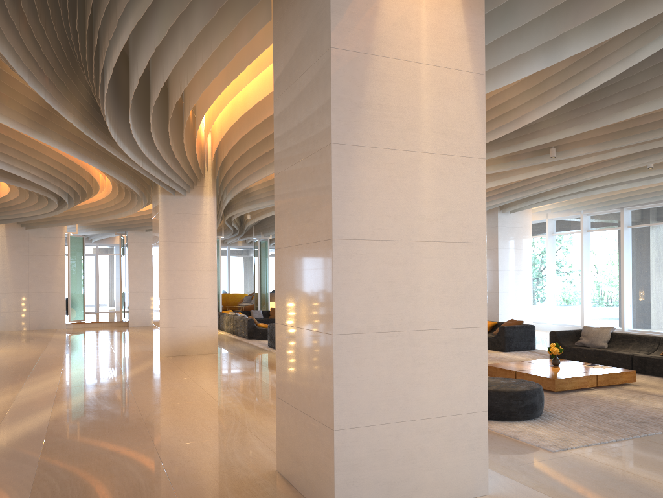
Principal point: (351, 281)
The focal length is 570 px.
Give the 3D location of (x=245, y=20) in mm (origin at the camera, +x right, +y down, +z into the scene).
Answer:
(-1005, -2471, 5427)

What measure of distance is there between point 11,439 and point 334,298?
14.1ft

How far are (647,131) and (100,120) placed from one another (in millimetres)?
7411

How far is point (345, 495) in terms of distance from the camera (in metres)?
3.78

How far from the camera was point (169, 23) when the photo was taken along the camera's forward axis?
14.6 ft

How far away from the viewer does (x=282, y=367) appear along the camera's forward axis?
4712mm

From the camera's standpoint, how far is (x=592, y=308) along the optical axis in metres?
16.6

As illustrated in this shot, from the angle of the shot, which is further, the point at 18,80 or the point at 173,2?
the point at 18,80

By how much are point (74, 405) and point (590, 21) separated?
732cm

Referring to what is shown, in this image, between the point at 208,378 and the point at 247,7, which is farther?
the point at 208,378

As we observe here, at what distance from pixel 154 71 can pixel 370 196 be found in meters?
4.08

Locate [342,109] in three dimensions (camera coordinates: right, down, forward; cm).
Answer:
(-6, -113, 378)

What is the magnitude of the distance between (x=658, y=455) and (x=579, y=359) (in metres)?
5.67

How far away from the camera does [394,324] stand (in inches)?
155

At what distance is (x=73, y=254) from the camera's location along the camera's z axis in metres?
20.9

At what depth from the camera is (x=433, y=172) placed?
4081mm

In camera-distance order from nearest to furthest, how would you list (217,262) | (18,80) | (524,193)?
1. (18,80)
2. (524,193)
3. (217,262)

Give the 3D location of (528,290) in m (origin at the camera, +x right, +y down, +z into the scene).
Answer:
(5.16, 0.25, 16.78)

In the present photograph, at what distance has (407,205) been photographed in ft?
13.1

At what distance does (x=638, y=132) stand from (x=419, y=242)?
544cm

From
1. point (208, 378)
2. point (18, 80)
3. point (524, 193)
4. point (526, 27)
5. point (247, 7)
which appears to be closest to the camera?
point (247, 7)

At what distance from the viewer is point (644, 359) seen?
9465 mm
